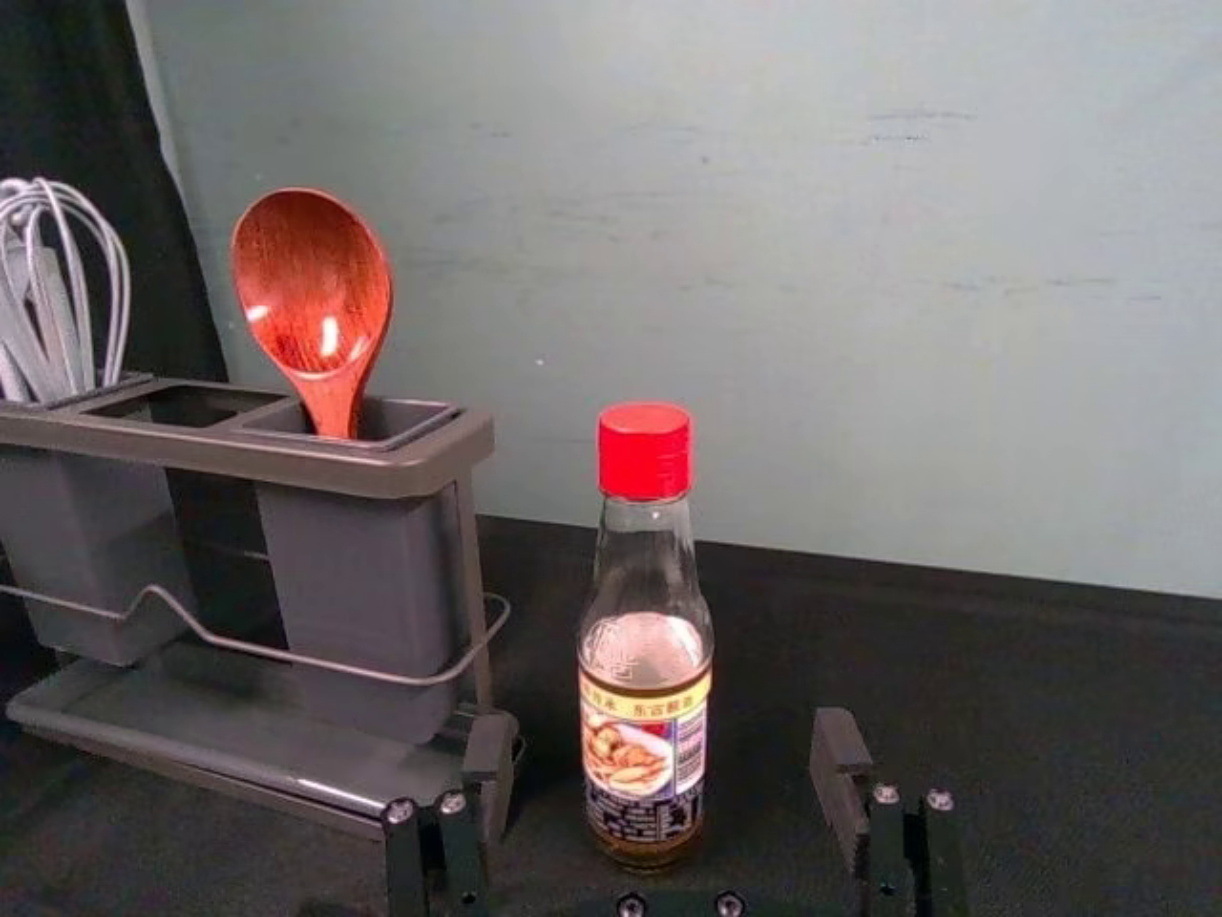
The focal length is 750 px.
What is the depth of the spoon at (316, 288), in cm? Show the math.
True size ≈ 7.1 cm
Opposite edges: (259, 202), (370, 371)
Size in the image = √((370 - 259)² + (371 - 202)²) = 202 px
Distance from the camera = focal length × true size / size in the image = 750 × 7.1 / 202 = 26.4 cm
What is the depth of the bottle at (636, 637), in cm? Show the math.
True size ≈ 4.4 cm
Opposite edges: (579, 637), (713, 637)
Size in the image = 713 - 579 = 134 px
Distance from the camera = focal length × true size / size in the image = 750 × 4.4 / 134 = 24.6 cm
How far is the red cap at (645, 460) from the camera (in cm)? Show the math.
True size ≈ 3.0 cm
Opposite edges: (645, 404), (645, 499)
Size in the image = 499 - 404 = 95 px
Distance from the camera = focal length × true size / size in the image = 750 × 3.0 / 95 = 23.7 cm
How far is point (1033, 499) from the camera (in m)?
0.744
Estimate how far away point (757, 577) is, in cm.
47.8
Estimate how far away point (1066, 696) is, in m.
0.373
